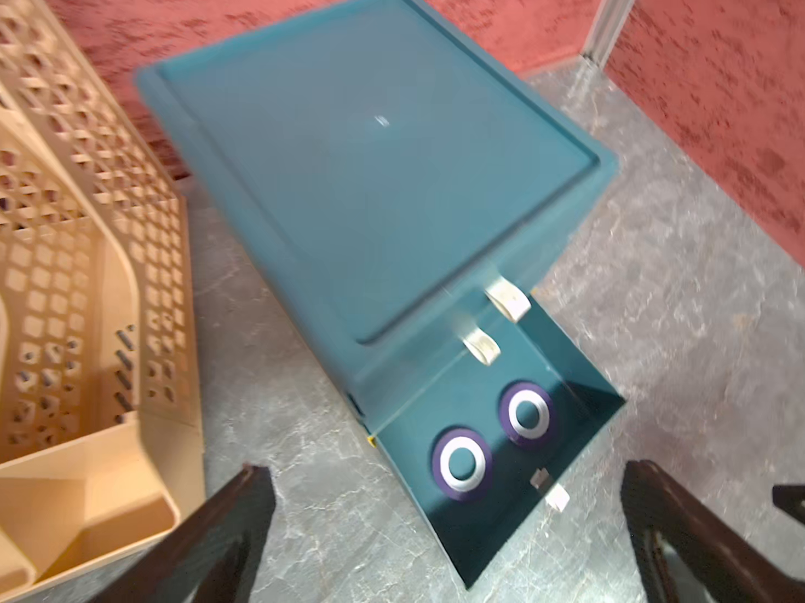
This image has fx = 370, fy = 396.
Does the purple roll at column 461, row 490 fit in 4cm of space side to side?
No.
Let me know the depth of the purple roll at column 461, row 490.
12.7in.
